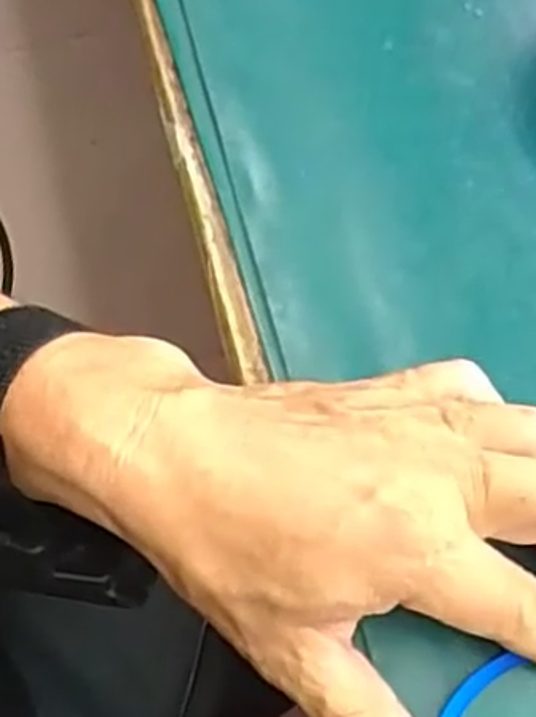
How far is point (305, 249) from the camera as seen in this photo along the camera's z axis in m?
0.359

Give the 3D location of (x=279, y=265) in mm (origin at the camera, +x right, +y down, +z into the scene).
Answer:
(5, -33, 358)

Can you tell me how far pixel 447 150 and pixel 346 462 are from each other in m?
0.153

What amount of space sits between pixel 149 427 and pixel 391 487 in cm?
7.0

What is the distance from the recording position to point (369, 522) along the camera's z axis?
0.859ft

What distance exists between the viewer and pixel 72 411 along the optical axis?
278 mm

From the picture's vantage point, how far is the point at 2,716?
1.407 feet

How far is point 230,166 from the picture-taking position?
14.71 inches

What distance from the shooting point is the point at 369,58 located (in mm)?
387

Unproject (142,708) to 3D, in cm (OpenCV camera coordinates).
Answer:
(-6.1, 17.2, 47.3)

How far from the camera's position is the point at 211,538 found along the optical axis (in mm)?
267

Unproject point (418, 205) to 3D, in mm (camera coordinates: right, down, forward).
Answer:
(56, -56, 365)

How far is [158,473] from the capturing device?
0.888ft

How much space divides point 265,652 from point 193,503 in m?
0.048

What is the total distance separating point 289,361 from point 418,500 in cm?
9.3

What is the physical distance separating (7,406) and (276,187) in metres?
0.141

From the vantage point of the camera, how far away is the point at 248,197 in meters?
0.369
